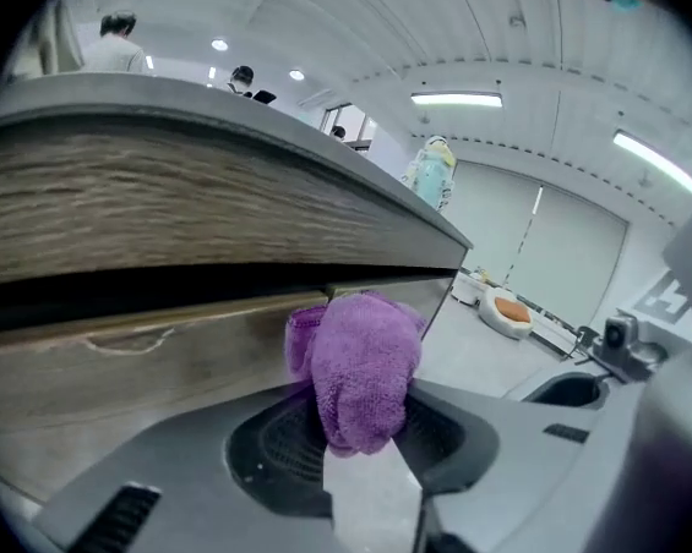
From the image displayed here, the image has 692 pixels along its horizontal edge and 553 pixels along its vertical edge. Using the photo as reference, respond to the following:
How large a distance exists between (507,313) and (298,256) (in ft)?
9.753

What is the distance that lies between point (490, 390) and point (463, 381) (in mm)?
236

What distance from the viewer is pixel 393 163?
391.7 centimetres

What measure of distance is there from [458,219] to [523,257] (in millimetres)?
1425

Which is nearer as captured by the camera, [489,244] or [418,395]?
[418,395]

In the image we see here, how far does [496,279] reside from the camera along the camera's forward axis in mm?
2862

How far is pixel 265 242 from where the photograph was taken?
86 mm

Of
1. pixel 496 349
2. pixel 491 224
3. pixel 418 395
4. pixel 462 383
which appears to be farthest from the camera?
pixel 491 224

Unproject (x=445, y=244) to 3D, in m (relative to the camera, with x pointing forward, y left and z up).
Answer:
(0.256, -0.148, 0.050)

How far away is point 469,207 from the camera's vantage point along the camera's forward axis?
3.108m

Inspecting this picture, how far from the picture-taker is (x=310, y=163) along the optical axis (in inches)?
3.29

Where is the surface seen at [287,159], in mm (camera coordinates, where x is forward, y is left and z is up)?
(76, 27, 54)

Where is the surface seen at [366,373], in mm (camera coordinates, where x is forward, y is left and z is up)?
(68, -8, -39)

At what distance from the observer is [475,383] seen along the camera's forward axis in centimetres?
98.5

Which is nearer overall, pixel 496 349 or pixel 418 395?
pixel 418 395

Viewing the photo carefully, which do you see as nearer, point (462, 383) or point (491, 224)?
point (462, 383)

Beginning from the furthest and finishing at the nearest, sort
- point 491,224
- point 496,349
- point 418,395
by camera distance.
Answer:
point 491,224
point 496,349
point 418,395

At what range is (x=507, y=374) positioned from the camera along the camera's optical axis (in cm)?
113.4

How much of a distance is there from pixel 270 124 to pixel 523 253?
159.93 inches

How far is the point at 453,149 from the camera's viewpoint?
3058 millimetres

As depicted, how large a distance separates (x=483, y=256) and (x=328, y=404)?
395.4cm

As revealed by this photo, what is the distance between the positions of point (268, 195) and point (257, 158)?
17mm

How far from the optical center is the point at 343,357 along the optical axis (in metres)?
0.072
